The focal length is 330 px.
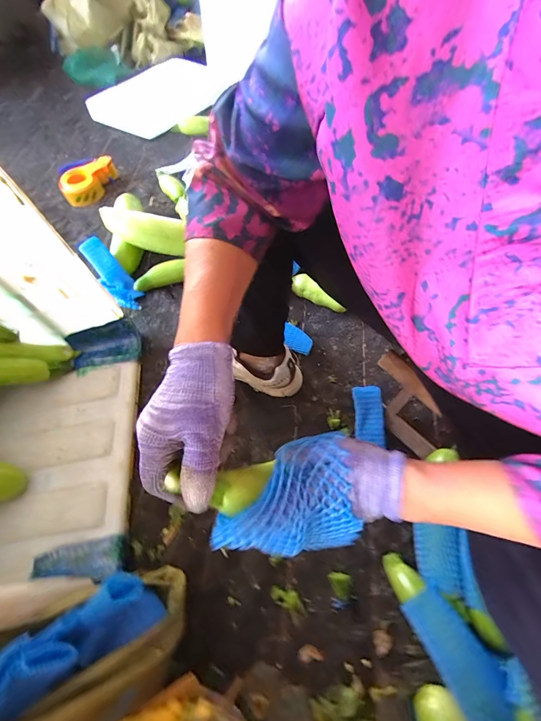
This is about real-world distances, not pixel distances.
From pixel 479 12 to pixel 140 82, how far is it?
1.430 m

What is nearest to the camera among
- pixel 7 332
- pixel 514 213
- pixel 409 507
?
pixel 514 213

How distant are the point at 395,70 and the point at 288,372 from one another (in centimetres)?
48.6

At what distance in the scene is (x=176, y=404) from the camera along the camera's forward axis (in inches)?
9.44

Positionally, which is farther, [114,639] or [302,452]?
[114,639]

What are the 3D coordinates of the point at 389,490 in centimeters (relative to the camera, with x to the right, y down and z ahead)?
(10.3, 11.3, 28.6)

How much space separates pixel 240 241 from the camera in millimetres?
309

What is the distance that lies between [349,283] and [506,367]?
379mm

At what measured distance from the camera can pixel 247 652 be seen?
1.522 feet

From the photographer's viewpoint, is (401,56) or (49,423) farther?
(49,423)

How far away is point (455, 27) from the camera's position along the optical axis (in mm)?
145

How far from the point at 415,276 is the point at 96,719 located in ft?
1.641

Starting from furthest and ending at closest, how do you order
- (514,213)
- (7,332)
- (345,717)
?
1. (7,332)
2. (345,717)
3. (514,213)

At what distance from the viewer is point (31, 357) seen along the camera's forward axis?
61.2 centimetres

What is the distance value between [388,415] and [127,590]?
48.3cm

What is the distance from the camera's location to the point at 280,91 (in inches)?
8.66

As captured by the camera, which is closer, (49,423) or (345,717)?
(345,717)

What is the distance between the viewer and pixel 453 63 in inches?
5.99

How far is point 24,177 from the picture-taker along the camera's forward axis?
0.940 meters

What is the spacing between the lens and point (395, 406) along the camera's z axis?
619 mm

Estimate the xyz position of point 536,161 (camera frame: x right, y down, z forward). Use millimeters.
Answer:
(123, -92, 152)

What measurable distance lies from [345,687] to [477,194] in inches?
23.71

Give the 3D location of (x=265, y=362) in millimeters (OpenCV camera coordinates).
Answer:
(-9, 3, 602)
